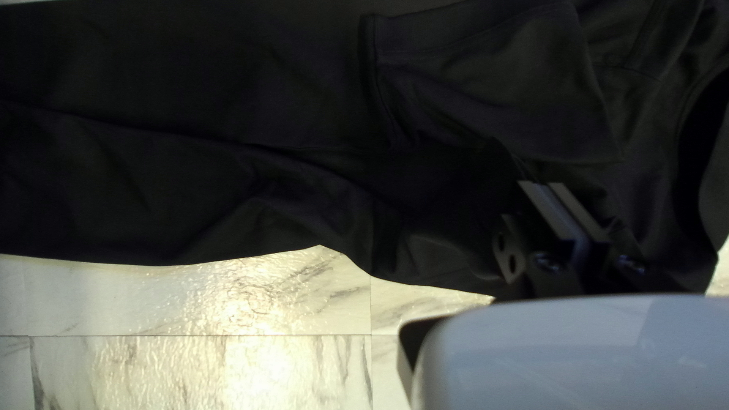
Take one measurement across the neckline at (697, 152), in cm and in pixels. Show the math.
Physical size: about 12.0 cm
Edges: (688, 235), (708, 70)
Size in pixels = sqrt((708 - 688)^2 + (235 - 70)^2) = 166 px
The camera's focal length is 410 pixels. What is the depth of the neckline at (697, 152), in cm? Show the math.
Depth = focal length * physical size / size in pixels = 410 * 12.0 / 166 = 29.6 cm
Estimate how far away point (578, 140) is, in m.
0.303
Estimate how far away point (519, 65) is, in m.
0.306
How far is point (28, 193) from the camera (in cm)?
34.3
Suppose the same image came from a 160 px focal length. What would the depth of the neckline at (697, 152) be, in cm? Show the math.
Depth = focal length * physical size / size in pixels = 160 * 12.0 / 166 = 11.6 cm
